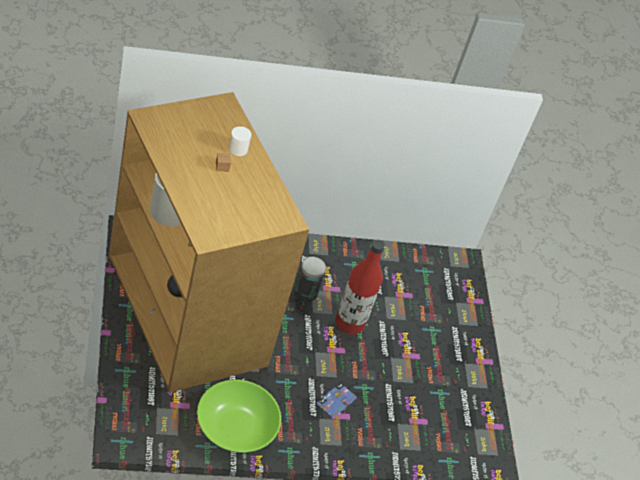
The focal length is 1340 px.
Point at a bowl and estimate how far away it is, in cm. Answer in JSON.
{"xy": [239, 416], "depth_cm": 304.1}
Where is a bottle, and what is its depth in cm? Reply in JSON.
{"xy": [361, 292], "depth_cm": 313.7}
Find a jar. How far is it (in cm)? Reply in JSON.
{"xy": [309, 279], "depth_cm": 322.7}
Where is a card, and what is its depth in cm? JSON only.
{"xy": [336, 400], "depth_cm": 312.7}
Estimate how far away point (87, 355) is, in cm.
390.4
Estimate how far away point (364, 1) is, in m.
5.446
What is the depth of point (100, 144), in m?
4.652
